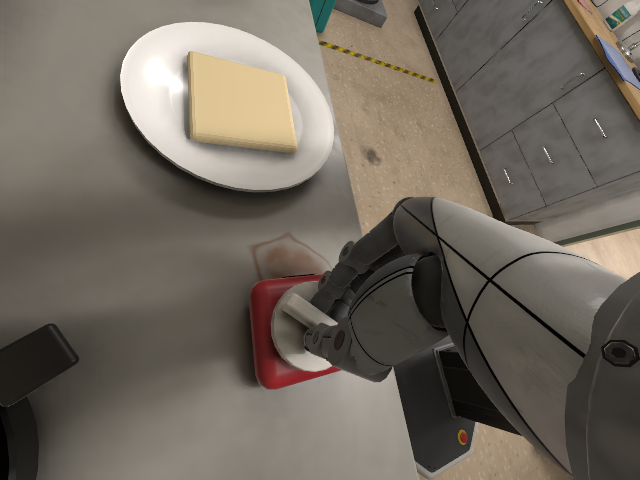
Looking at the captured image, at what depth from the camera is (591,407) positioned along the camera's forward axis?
3.8cm

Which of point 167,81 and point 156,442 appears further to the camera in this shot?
point 167,81

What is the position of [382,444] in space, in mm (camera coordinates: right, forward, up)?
(54, 219, -176)

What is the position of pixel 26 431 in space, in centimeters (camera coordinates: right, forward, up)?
(-15.6, 13.5, -10.2)

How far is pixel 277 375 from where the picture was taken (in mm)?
176

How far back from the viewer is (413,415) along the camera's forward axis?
91.0cm

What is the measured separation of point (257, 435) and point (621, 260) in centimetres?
416.5

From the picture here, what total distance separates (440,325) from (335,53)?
7.395 feet

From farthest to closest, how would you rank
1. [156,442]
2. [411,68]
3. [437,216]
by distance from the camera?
[411,68] > [156,442] > [437,216]

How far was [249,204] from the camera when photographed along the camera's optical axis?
24.1 cm

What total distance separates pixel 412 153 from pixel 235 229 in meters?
1.88

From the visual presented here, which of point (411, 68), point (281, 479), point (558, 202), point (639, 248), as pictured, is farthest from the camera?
point (639, 248)

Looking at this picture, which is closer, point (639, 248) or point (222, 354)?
point (222, 354)

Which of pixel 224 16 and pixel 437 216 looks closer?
pixel 437 216

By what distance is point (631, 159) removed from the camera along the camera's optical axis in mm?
1321

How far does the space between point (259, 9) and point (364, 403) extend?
480mm

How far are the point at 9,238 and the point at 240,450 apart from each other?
0.685 feet

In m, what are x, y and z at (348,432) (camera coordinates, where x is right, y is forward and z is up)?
(0.024, 0.211, -0.160)

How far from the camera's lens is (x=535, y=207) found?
5.581 ft

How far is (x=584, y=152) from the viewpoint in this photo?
147.9 cm

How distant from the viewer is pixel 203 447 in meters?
0.17

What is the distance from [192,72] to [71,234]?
173 mm

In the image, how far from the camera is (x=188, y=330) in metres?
0.19
